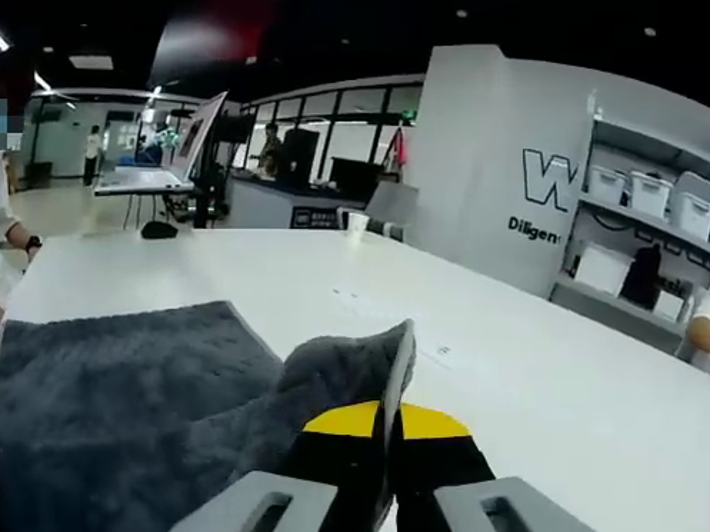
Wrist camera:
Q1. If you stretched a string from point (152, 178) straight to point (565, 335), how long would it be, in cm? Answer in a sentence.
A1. Point (152, 178) and point (565, 335) are 114.0cm apart.

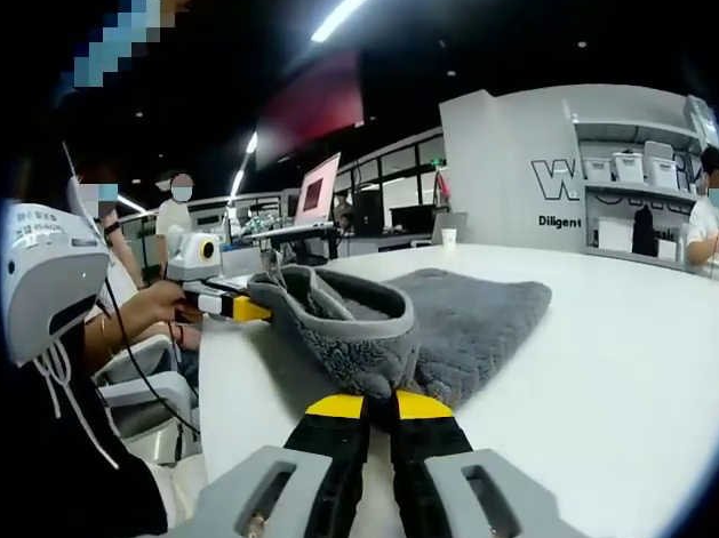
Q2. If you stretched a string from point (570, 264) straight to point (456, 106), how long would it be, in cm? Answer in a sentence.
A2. Point (570, 264) and point (456, 106) are 287.9cm apart.

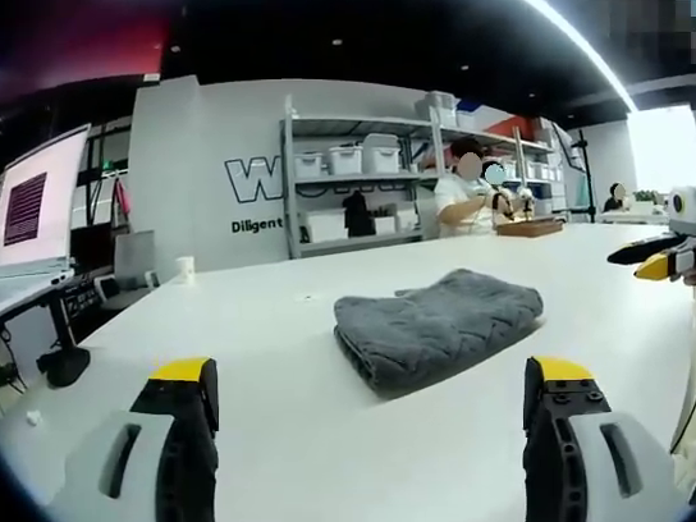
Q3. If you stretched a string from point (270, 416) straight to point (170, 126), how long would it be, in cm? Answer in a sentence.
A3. Point (270, 416) and point (170, 126) are 289.2cm apart.

